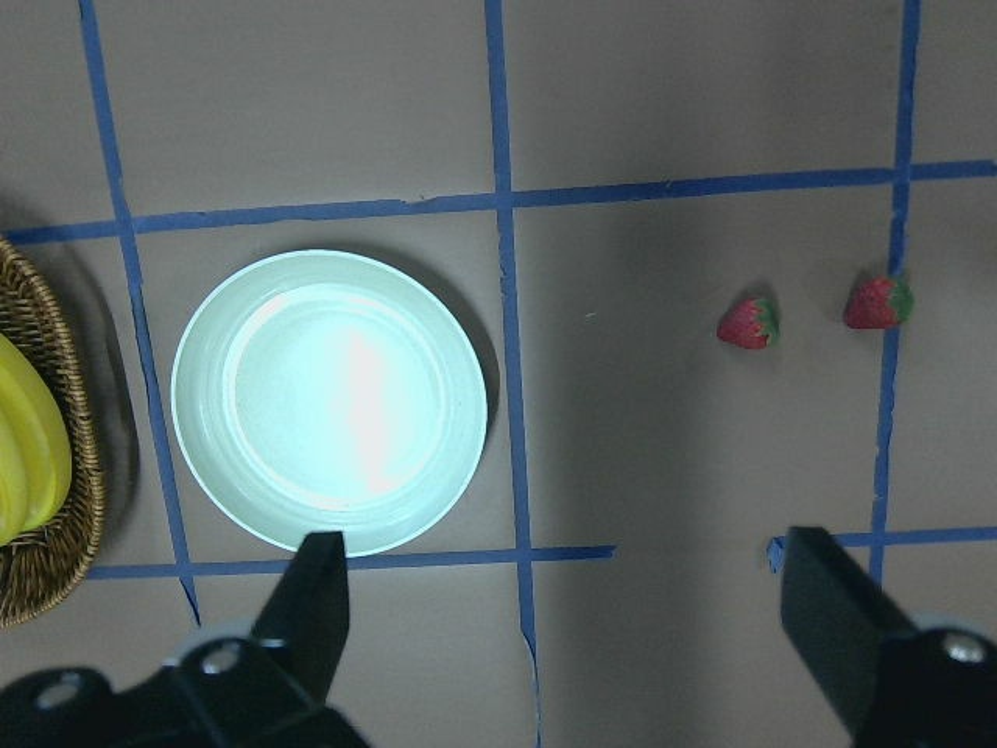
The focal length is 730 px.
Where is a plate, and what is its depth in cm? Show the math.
Position in the image: (327, 388)
Endpoints: (172, 386), (487, 417)
Size in the image = √((487 − 172)² + (417 − 386)²) = 317 px
Real size ≈ 19.7 cm
Distance from the camera = focal length × real size / size in the image = 730 × 19.7 / 317 = 45.4 cm
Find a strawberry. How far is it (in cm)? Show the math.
Position in the image: (750, 326)
Endpoints: (720, 322), (776, 322)
Size in the image = 776 − 720 = 56 px
Real size ≈ 3.3 cm
Distance from the camera = focal length × real size / size in the image = 730 × 3.3 / 56 = 43.0 cm
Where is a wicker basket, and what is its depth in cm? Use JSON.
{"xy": [47, 560], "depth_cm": 48.7}
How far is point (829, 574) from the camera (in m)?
0.124
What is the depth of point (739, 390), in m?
0.466
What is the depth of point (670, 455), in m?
0.478
